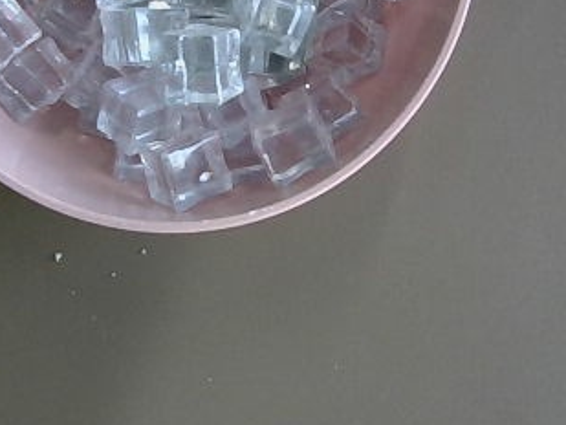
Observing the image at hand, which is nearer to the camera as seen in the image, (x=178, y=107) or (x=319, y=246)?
(x=178, y=107)

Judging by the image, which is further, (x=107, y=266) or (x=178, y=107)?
(x=107, y=266)

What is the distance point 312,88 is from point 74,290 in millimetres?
148

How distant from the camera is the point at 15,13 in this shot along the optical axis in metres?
0.301

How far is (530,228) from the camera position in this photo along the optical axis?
371mm

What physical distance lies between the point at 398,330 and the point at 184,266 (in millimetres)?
98

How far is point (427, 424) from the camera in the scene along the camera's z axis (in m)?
0.377

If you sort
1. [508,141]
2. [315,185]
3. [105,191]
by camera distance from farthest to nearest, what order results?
[508,141] → [105,191] → [315,185]

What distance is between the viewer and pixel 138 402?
1.242 feet

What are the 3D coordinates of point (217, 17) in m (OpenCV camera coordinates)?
(-0.022, -0.066, 0.282)

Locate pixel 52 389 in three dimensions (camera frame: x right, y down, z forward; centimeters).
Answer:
(-10.1, 7.7, 37.9)

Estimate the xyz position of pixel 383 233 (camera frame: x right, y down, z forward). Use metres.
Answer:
(0.044, 0.009, 0.372)

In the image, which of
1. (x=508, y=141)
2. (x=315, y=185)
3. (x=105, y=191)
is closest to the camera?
(x=315, y=185)

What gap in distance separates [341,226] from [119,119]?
0.119 metres

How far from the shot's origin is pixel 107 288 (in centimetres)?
37.6

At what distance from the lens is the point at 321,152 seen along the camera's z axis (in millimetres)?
290

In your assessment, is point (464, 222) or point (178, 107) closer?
point (178, 107)

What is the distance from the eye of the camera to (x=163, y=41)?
0.283 m

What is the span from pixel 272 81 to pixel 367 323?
0.126 m

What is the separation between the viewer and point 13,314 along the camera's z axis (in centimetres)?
37.8

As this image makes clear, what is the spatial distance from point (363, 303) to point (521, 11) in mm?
144

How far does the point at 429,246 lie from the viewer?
372 mm

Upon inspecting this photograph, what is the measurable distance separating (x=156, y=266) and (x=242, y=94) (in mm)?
111
